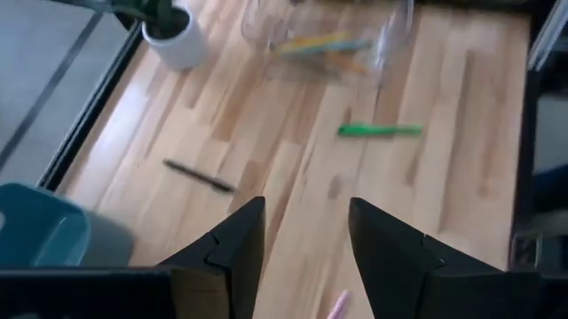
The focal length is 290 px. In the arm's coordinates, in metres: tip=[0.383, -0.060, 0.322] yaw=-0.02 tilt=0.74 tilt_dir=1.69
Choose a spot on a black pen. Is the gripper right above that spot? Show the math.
Black pen: pixel (219, 185)
Going straight down, the gripper lands at: (323, 258)
Error right in the picture ≈ -0.163 m
Error up in the picture ≈ 0.116 m
Picture right, in the arm's axes = (cos(yaw), sin(yaw)) = (cos(-0.02), sin(-0.02)) = (1.000, -0.020)
Picture up, in the arm's axes = (-sin(yaw), cos(yaw)) = (0.020, 1.000)
Move = error right * picture right + error up * picture up = -0.163 * (1.000, -0.020) + 0.116 * (0.020, 1.000) = (-0.161, 0.119) m
New position = tip + move = (0.383, -0.060) + (-0.161, 0.119) = (0.222, 0.059) m
Distance to move = sqrt((-0.161)^2 + 0.119^2) = 0.200 m
Lined up (within 0.02 m)? 0.200 >= 0.02, so no
